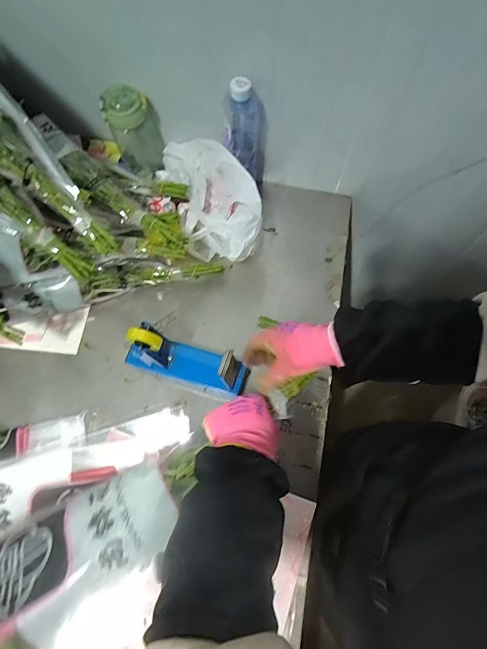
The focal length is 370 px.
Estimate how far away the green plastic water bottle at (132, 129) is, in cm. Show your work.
Endpoints: (110, 85), (153, 174)
Actual size ≈ 18.7 cm
Size in pixels = √((153 − 110)² + (174 − 85)²) = 99 px
Distance from the camera = focal length × actual size ÷ size in pixels = 370 × 18.7 ÷ 99 = 69.9 cm
